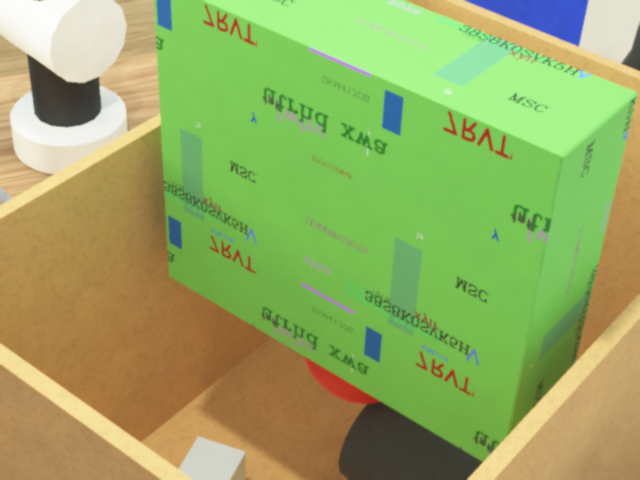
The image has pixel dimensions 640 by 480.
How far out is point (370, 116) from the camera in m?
0.49

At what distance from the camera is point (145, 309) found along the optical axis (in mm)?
678

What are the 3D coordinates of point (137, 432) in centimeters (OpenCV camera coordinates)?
(-10.9, 11.5, 72.8)

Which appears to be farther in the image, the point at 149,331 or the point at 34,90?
the point at 34,90

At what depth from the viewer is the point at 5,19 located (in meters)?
0.89

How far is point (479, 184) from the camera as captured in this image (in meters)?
0.47

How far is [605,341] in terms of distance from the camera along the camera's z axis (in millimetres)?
508

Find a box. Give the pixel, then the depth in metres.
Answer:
(390, 196), 0.510 metres

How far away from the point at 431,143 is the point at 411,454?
0.23m

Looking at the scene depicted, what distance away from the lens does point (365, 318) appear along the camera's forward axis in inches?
22.02

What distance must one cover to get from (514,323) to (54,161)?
0.53m

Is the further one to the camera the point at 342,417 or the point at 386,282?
the point at 342,417

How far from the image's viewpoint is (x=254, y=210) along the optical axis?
0.57 meters

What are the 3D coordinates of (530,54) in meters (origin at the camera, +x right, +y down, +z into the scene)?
(0.086, -0.076, 0.499)

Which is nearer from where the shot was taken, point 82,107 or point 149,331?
point 149,331

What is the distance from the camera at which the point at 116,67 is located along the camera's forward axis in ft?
3.51

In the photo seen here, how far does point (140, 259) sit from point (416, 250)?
7.67 inches

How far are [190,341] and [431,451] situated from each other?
0.555 ft
